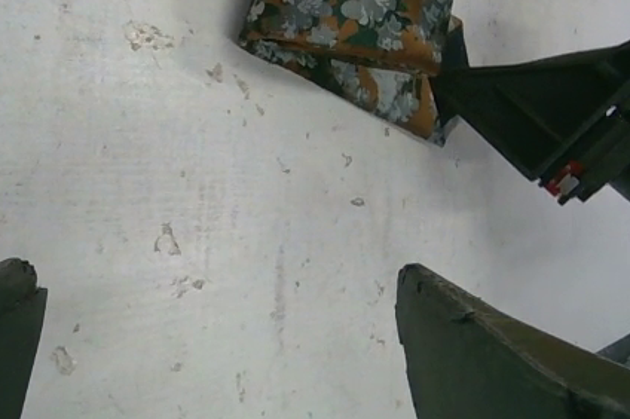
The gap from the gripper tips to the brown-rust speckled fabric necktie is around 135 millimeters.
